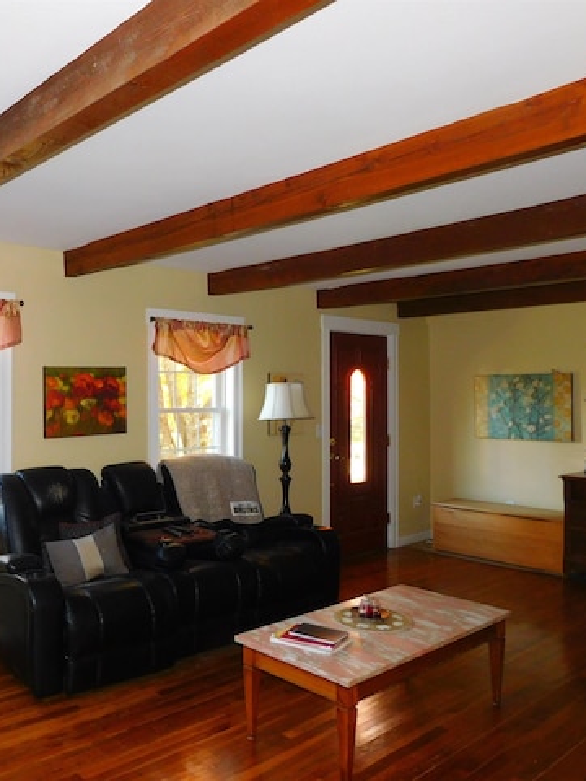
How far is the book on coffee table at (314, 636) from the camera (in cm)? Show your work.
Endpoints: (280, 630), (344, 644)
True span ≈ 28.5 cm
Apparent span = √((344 - 280)² + (644 - 630)²) = 66 px
Focal length ≈ 670 px
Depth = focal length · true span / apparent span = 670 · 28.5 / 66 = 289.3 cm
